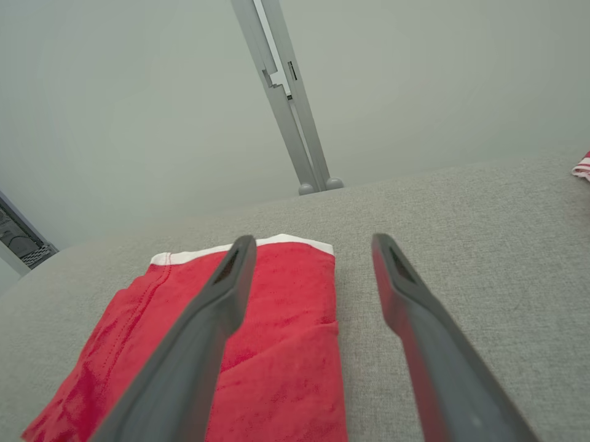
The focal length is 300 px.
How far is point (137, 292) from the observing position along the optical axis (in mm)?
223

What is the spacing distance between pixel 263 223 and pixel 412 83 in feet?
1.33

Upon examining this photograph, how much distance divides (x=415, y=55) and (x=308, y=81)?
0.652ft

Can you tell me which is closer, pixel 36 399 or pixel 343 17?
pixel 36 399

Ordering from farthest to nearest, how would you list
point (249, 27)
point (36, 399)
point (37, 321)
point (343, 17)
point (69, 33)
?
point (69, 33) → point (249, 27) → point (343, 17) → point (37, 321) → point (36, 399)

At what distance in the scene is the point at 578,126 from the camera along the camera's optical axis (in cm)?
53.4

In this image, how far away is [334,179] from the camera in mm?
711

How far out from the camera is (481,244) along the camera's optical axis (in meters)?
0.24

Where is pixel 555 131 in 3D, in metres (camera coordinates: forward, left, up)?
(0.547, -0.490, 0.169)

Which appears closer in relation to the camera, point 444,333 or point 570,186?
point 444,333

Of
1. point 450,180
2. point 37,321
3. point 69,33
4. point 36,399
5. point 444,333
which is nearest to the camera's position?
point 444,333

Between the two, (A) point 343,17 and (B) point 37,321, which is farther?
(A) point 343,17

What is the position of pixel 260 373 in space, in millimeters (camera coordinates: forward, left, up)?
(161, 18, -81)

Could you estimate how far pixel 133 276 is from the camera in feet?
1.22

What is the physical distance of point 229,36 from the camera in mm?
577

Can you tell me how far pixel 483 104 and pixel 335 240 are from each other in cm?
46.4

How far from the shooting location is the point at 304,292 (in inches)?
7.92

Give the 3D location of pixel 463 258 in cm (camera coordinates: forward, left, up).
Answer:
(23.1, -13.0, -2.9)

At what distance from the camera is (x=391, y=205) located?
323 mm

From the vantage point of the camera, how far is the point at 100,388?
0.17 meters

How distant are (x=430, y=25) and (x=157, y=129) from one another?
611 mm

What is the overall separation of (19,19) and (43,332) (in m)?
0.71

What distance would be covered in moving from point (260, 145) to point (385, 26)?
1.121ft
